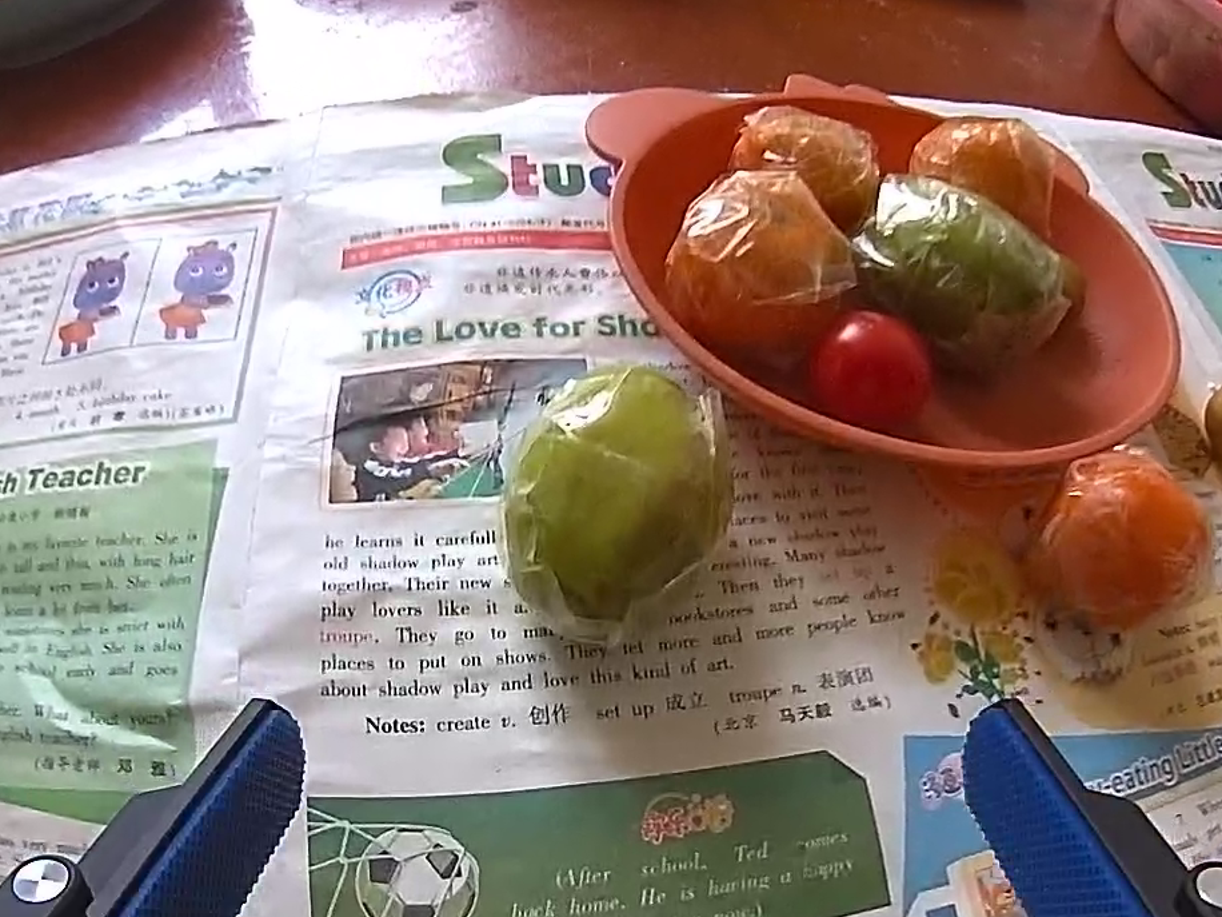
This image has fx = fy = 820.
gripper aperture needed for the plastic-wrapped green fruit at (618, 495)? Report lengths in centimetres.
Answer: Looks like 3.7 centimetres.
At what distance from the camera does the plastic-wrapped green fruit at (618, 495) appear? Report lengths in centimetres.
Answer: The depth is 13.4 centimetres.
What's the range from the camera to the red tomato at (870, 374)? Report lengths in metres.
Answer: Around 0.169 metres.
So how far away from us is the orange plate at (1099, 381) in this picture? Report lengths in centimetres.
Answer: I'd say 19.8 centimetres.
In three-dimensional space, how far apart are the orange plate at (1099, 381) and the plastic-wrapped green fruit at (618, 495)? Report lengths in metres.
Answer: Straight line: 0.149 metres.
